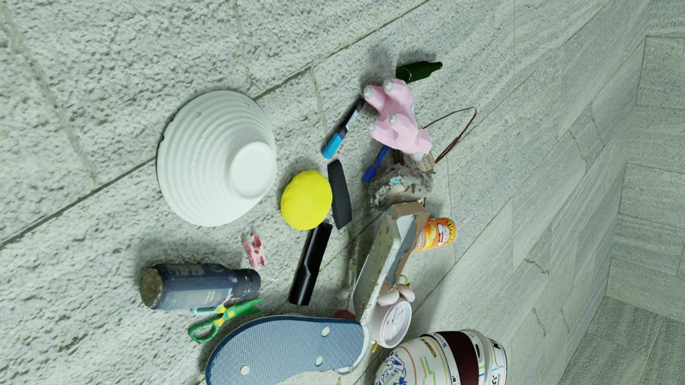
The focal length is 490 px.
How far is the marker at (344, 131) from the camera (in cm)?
78.8
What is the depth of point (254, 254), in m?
0.70
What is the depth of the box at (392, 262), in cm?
85.9
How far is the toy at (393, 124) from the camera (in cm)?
83.0
